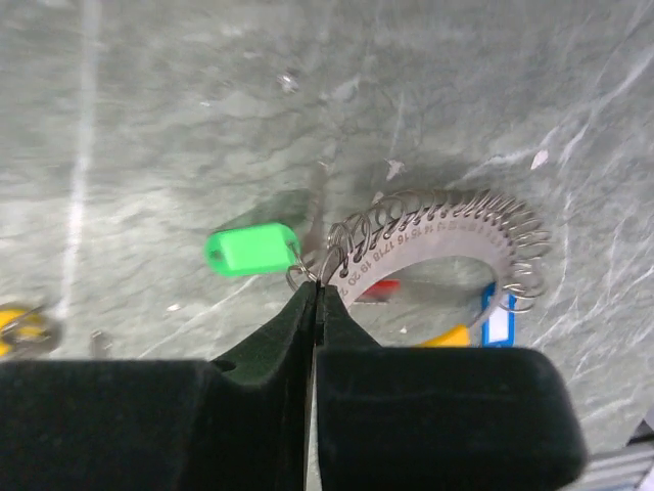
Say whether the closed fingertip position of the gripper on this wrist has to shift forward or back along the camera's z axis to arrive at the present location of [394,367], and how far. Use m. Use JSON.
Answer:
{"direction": "back", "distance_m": 0.116}

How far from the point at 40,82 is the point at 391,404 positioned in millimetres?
174

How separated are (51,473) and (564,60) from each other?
0.719 ft

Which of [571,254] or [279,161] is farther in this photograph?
[571,254]

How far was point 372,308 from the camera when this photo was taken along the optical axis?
235 millimetres

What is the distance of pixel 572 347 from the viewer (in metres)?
0.296

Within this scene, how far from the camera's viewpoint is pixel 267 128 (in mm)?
169

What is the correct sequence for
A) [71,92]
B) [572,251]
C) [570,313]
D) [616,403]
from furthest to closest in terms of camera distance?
[616,403]
[570,313]
[572,251]
[71,92]

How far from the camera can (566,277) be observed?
0.255 metres

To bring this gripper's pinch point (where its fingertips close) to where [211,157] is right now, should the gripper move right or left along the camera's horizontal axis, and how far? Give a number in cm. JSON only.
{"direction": "left", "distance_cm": 5.0}

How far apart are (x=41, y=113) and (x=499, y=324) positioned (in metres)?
0.257

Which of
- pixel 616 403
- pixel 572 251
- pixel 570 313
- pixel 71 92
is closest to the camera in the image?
pixel 71 92

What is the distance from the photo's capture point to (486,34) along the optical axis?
16.7cm

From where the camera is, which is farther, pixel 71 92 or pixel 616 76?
pixel 616 76

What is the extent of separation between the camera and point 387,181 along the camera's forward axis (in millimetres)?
194

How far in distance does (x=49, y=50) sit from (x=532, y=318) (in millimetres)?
293

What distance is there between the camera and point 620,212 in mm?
235

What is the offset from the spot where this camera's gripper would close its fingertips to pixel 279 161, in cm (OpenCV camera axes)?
(-2.1, -5.3, 2.8)

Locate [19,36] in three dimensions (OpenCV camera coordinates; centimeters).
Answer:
(-10.8, -7.1, 13.7)

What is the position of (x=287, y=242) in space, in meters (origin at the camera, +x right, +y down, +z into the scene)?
(-0.021, 0.000, 0.178)

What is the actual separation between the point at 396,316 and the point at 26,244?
191 millimetres

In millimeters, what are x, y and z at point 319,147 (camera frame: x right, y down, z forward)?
(-7, -42, 178)

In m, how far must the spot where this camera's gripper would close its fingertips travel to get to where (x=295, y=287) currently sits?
0.067

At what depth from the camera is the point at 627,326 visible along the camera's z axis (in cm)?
29.7

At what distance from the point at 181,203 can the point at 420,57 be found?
0.121m

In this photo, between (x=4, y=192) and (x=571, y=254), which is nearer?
(x=4, y=192)

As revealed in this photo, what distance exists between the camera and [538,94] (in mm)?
185
